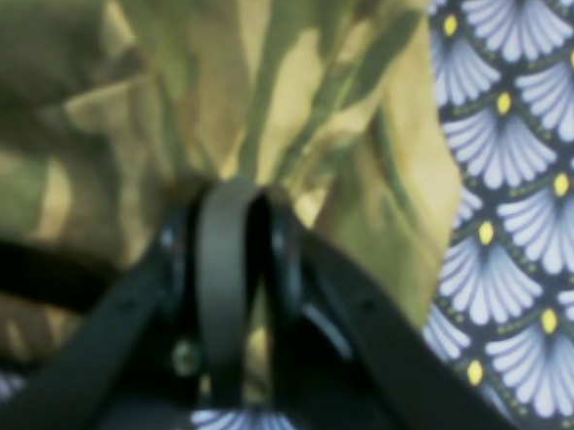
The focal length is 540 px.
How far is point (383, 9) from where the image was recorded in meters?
0.137

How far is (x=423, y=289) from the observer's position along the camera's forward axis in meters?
0.143

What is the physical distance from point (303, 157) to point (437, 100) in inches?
1.98

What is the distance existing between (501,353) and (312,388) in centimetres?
8.6

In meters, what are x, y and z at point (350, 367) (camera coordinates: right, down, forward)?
(0.009, 0.021, 0.074)

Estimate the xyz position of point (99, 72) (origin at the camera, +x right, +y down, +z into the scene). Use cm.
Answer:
(-4.5, -3.4, 13.0)

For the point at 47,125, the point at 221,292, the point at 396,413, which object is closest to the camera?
the point at 396,413

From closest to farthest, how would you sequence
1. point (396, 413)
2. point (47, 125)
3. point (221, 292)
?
point (396, 413), point (221, 292), point (47, 125)

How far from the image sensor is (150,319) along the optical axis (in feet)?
0.260

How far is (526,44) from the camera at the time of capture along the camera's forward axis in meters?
0.173

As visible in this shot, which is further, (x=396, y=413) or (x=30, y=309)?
(x=30, y=309)

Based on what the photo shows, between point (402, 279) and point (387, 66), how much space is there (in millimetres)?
55

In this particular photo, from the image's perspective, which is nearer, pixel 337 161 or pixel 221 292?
pixel 221 292

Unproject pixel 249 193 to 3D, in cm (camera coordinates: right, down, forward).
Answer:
(-0.7, -0.4, 10.0)

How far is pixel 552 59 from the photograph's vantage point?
0.565ft

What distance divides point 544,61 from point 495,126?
26mm

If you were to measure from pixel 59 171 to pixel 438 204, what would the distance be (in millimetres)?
100

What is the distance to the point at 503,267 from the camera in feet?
0.515

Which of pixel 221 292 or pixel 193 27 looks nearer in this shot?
pixel 221 292

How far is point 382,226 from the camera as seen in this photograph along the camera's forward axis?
0.148 m

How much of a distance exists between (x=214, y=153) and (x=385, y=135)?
1.85 inches

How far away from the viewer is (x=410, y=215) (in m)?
0.148

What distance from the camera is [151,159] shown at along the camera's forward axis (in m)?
0.132
